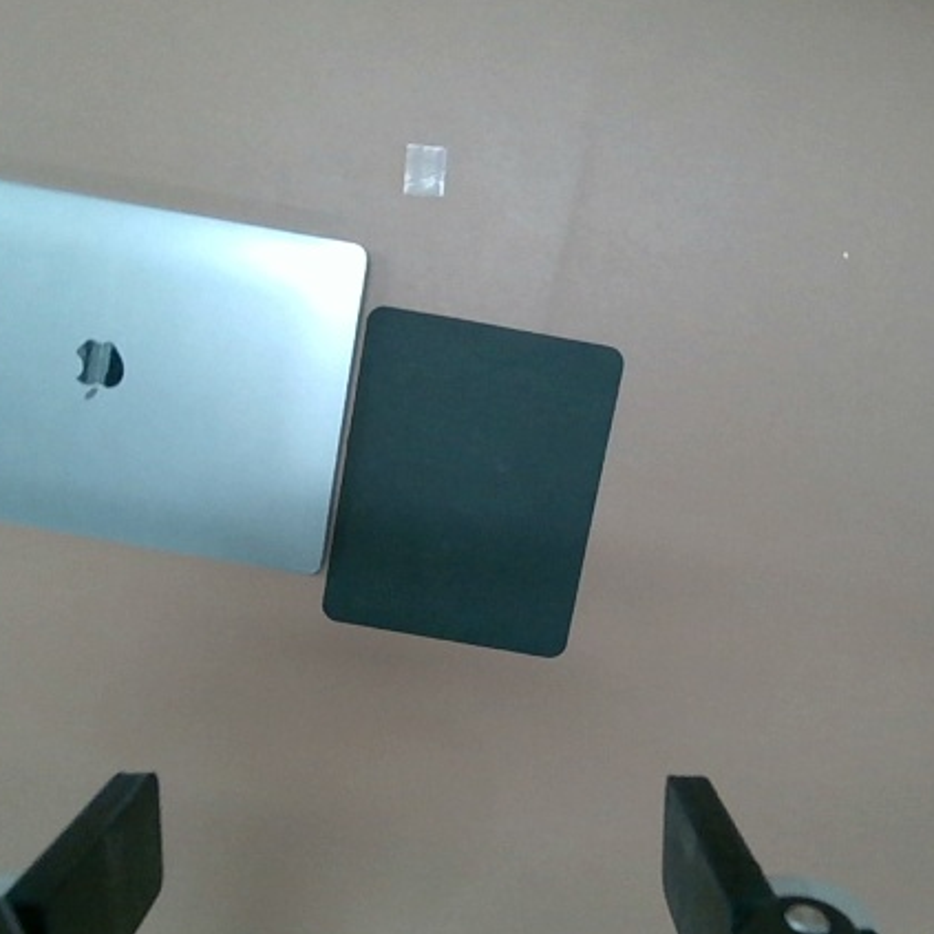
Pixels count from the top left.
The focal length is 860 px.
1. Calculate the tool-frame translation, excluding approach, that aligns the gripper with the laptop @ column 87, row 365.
226 mm left, 97 mm up
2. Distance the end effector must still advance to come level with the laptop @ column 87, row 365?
372 mm
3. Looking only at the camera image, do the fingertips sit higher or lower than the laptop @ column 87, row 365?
lower
